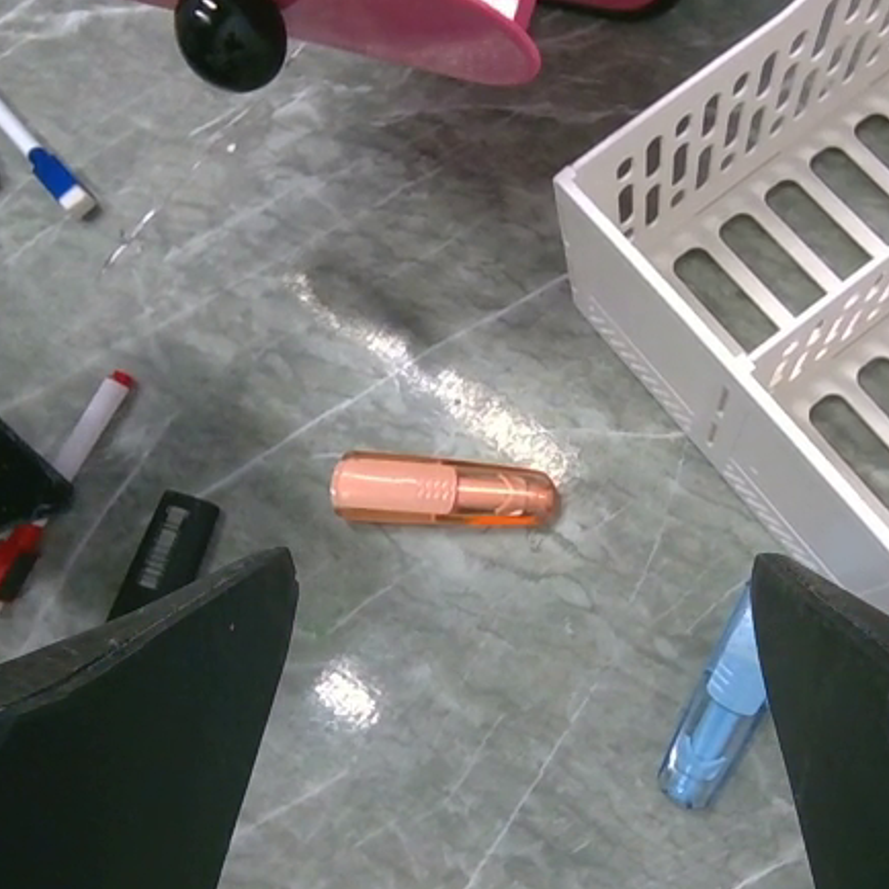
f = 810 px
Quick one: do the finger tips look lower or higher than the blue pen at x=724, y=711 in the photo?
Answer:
Higher
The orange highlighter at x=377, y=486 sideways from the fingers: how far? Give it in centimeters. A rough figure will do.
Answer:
Left 6 centimetres
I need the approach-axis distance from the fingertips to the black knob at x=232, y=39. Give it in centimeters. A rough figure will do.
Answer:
16 centimetres
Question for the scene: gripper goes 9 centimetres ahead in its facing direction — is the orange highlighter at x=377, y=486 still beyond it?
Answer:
Yes
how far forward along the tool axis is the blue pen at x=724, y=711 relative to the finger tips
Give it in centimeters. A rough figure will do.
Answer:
3 centimetres
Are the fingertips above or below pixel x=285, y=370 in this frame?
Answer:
Below
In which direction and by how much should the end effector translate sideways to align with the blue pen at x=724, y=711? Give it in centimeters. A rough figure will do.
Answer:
Right 7 centimetres
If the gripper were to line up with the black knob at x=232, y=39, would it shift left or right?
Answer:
Left
